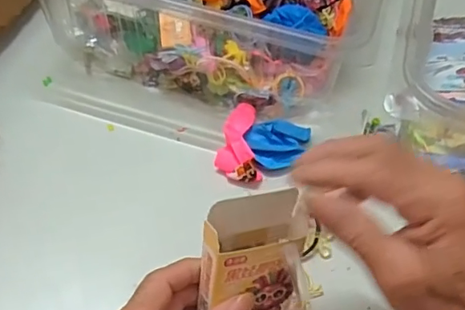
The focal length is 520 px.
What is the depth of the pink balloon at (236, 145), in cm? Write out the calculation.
Edge pixels: (239, 103), (247, 183)
Real size ~ 7.6 cm
Size in the image = sqrt((247 - 239)**2 + (183 - 103)**2) = 80 px
Distance = focal length * real size / size in the image = 520 * 7.6 / 80 = 49.4 cm
